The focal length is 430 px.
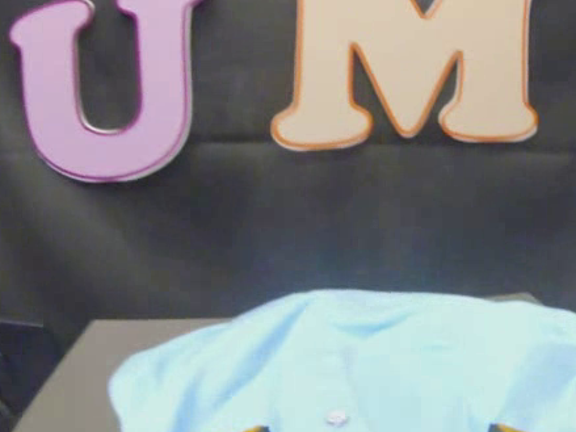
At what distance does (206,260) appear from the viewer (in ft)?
1.896

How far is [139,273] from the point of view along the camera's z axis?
1.934 ft

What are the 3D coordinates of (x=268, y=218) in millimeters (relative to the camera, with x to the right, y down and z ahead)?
(-26, 3, 551)

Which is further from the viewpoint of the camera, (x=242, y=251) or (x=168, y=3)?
(x=242, y=251)

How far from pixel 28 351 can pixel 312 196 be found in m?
0.383

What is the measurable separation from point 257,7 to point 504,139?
1.185 feet

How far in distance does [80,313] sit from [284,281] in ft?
1.109

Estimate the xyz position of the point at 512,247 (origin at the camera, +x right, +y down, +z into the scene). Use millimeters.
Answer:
(318, 48, 552)

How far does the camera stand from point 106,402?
0.224 metres

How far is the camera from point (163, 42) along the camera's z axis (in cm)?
47.1

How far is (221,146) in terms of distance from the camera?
0.522 m

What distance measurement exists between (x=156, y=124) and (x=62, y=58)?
192 mm

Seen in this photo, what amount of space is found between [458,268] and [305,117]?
31.6cm

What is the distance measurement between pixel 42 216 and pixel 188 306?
273mm

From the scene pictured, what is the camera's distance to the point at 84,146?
0.535 meters

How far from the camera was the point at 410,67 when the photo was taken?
0.466 meters

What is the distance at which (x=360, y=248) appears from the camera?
55.8cm

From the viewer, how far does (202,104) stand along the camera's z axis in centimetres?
50.3

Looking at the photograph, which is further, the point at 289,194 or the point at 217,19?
the point at 289,194

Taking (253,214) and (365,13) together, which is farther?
(253,214)

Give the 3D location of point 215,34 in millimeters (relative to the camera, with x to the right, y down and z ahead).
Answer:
(-97, -245, 467)
